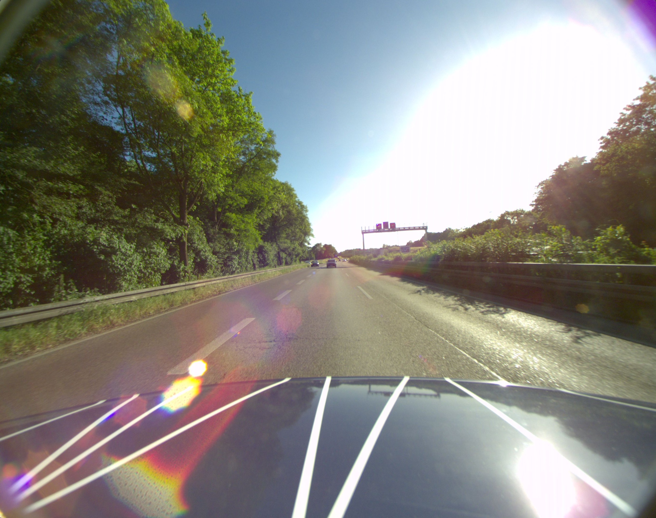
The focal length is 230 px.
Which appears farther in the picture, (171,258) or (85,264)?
(171,258)

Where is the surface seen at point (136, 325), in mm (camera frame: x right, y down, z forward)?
(-5403, 1781, 6457)

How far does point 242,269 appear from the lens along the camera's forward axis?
22118 millimetres

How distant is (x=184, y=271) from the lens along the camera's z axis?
42.9 ft

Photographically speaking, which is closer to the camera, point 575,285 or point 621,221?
point 575,285

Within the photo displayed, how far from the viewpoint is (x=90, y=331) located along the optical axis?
541 cm

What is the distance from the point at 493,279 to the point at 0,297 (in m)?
15.5

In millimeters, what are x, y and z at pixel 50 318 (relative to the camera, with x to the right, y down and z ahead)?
(-6182, 1254, 5101)

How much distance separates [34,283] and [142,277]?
3.14m

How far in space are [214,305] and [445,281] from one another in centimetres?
1126

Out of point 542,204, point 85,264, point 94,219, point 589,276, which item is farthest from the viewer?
point 542,204

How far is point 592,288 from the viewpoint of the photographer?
619 centimetres

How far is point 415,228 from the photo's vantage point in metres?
57.1

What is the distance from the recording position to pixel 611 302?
513cm

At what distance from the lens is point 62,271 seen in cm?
784

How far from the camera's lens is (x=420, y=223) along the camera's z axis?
56954 millimetres

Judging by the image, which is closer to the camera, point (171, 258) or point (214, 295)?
point (214, 295)

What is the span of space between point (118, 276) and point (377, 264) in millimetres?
27352

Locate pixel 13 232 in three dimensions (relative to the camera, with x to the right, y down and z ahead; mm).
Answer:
(-10672, -987, 7780)

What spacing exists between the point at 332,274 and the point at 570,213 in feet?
144

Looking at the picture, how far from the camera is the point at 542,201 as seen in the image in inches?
1551

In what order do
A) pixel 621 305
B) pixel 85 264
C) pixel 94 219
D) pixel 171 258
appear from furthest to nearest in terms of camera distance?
1. pixel 171 258
2. pixel 94 219
3. pixel 85 264
4. pixel 621 305

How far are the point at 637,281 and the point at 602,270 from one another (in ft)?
4.91
